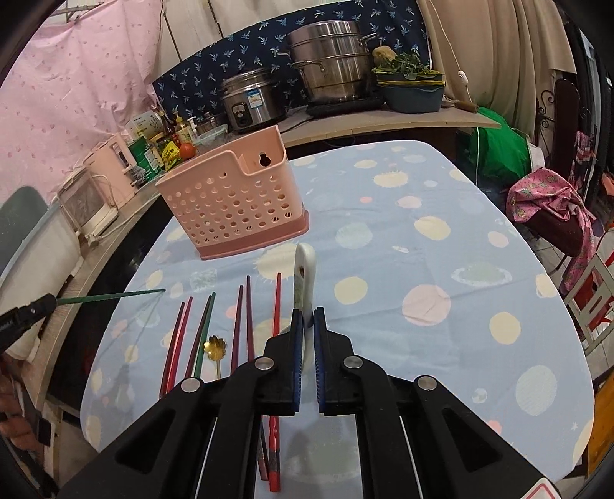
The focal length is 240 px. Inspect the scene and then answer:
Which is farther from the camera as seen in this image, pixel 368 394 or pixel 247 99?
pixel 247 99

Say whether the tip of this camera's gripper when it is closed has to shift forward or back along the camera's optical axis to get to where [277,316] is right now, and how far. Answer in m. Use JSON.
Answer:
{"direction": "forward", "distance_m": 0.114}

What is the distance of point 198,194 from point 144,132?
1.076 m

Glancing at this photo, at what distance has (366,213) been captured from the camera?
1.057 feet

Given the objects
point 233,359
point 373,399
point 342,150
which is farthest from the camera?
point 342,150

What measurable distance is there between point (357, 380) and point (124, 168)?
93.6 centimetres

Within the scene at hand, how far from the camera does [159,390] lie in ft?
0.674

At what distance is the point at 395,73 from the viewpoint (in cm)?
50.6

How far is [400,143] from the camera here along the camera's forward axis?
1.626 feet

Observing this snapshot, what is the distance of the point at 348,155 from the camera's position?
0.498m

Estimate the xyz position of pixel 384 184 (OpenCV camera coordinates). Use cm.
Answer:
(12.5, -12.1, 36.6)

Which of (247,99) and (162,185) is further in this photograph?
(247,99)

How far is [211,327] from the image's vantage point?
25.7 cm

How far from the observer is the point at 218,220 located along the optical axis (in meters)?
0.309

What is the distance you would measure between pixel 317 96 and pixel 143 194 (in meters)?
0.681

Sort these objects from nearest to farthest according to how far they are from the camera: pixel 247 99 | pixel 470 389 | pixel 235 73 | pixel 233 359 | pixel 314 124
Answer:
pixel 470 389 < pixel 233 359 < pixel 314 124 < pixel 247 99 < pixel 235 73

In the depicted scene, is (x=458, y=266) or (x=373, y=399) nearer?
(x=373, y=399)

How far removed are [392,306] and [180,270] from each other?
33.0 centimetres

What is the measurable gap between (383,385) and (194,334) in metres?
0.259

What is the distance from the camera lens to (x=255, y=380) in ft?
0.209

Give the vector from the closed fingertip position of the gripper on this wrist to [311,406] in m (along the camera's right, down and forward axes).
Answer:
(0.001, 0.086, 0.039)

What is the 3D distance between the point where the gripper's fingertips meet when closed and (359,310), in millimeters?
104

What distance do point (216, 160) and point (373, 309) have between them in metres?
0.238

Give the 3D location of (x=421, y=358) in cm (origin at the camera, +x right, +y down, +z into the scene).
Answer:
(9.3, 8.3, 16.9)

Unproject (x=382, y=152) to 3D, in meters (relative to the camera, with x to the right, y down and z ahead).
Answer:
(0.164, -0.234, 0.472)

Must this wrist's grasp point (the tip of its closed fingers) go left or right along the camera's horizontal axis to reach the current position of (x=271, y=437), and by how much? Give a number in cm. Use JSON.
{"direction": "left", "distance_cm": 3.1}

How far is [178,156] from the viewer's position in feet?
2.814
